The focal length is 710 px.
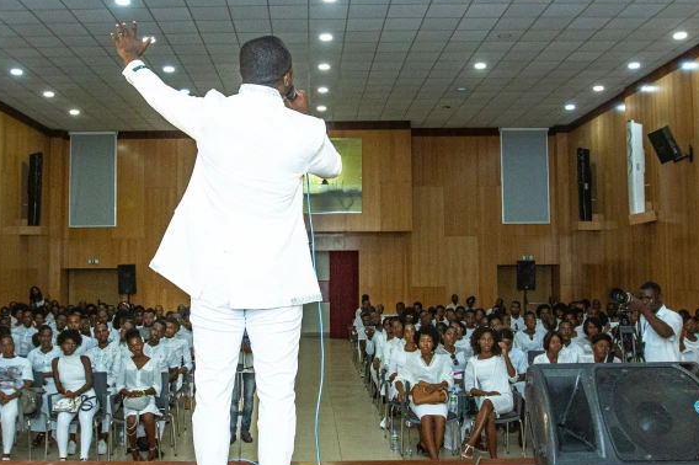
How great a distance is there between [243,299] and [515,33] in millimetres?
9159

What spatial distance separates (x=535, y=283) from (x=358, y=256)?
167 inches

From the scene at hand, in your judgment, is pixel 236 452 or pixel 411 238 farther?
pixel 411 238

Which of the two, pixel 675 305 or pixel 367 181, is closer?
pixel 675 305

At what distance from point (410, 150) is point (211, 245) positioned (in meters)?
14.5

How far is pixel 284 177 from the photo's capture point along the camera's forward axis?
235 cm

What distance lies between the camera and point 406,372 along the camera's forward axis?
6771mm

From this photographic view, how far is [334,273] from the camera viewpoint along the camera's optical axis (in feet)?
59.2

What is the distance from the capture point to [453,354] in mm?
7795

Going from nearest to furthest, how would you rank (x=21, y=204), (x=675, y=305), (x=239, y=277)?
(x=239, y=277)
(x=675, y=305)
(x=21, y=204)

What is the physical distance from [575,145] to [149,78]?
1586 centimetres

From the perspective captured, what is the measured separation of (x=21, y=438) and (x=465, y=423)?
176 inches

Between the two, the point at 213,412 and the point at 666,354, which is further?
the point at 666,354

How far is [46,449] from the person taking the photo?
5.88m

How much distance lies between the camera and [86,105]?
14.0 m

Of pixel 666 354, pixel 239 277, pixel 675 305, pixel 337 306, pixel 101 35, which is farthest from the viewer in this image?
pixel 337 306

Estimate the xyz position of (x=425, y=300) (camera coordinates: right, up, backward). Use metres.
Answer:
(1.78, -1.62, -17.04)

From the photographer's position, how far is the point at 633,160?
12.5 m

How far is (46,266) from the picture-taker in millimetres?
15970

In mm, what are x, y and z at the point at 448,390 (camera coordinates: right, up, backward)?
(881, -1413, -6441)

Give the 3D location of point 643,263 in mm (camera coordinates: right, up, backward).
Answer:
(5365, -575, -13390)

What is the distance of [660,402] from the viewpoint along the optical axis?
2884 millimetres

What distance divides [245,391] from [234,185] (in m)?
3.72
